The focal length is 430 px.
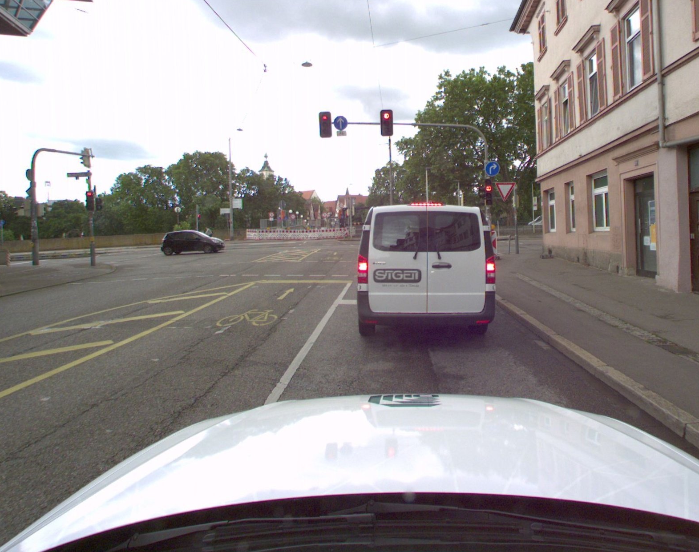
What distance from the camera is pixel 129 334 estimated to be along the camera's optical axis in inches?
271

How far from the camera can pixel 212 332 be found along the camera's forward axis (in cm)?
678

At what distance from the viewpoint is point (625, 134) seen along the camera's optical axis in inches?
390

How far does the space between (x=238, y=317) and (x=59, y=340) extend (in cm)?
244

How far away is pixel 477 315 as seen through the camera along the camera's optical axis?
5459mm

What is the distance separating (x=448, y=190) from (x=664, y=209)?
40146 millimetres

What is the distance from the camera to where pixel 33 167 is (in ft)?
74.1

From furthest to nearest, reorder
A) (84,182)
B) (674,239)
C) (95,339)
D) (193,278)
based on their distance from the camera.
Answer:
1. (84,182)
2. (193,278)
3. (674,239)
4. (95,339)

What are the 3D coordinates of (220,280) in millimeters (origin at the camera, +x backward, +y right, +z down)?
(-13014, -3634, 53)

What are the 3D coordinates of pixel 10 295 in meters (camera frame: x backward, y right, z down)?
(-12.95, -9.06, 0.44)

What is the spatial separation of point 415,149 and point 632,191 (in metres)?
33.9

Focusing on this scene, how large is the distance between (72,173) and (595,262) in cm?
2044

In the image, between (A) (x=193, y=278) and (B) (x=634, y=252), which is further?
(A) (x=193, y=278)

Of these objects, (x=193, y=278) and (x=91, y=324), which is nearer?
(x=91, y=324)

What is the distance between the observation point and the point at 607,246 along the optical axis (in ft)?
38.6

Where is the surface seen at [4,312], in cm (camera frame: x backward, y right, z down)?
(-966, -684, 66)

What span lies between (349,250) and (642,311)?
18.9m

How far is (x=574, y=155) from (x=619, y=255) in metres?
4.52

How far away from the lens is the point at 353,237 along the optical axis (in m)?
40.6

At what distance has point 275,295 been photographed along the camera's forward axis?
10.1 meters

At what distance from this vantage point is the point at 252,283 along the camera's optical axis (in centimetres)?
1203

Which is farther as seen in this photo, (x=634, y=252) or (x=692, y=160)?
(x=634, y=252)

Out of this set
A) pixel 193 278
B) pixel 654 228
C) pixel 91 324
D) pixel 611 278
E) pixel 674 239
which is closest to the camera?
pixel 91 324
